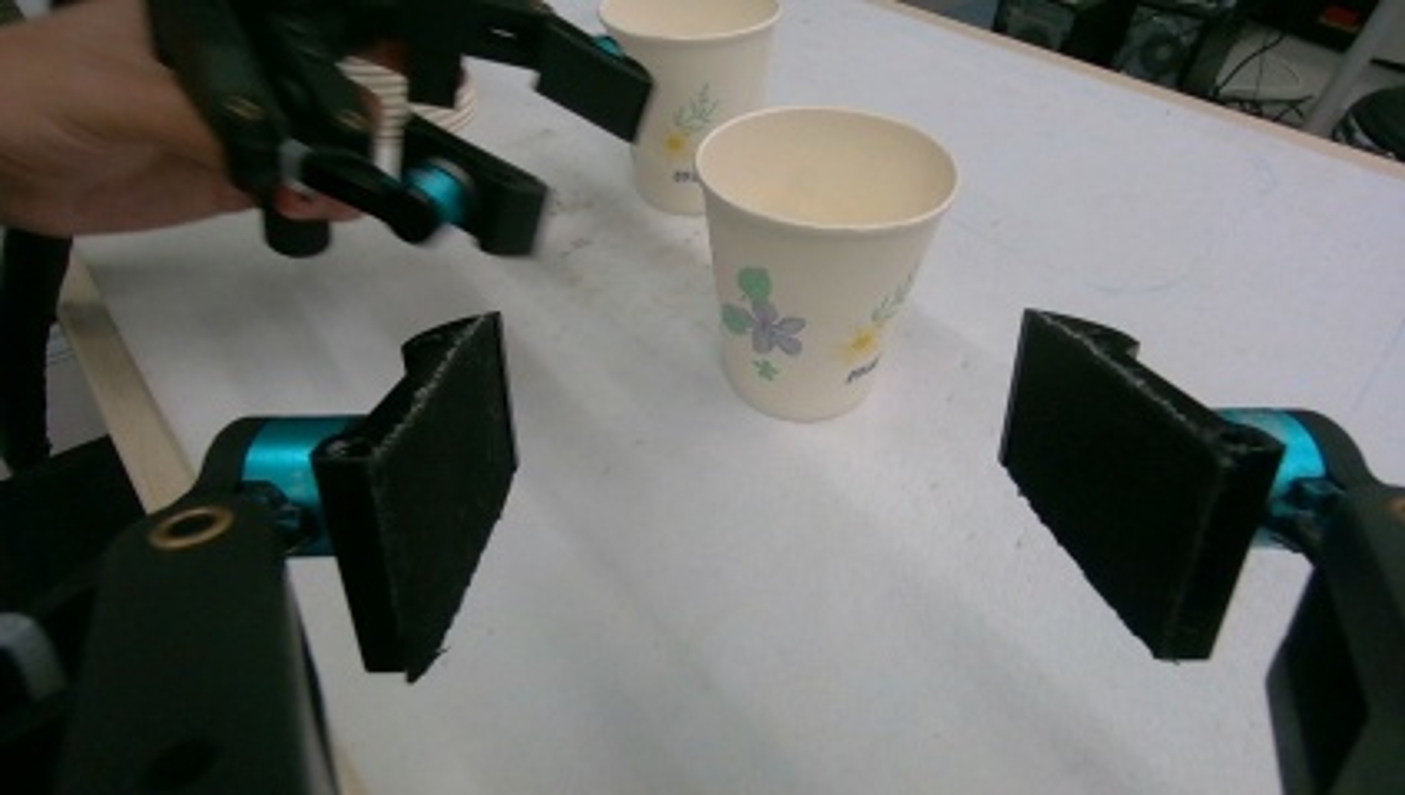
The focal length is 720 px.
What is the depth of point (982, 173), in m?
0.355
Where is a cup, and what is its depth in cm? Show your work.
Location: (826, 177)
Edges: (818, 106), (858, 402)
Size in the image = sqrt((858 - 818)^2 + (402 - 106)^2) = 299 px
Real size: about 9.5 cm
Distance from the camera = focal length * real size / size in the image = 720 * 9.5 / 299 = 22.9 cm
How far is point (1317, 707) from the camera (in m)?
0.067
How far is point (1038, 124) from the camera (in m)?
0.394
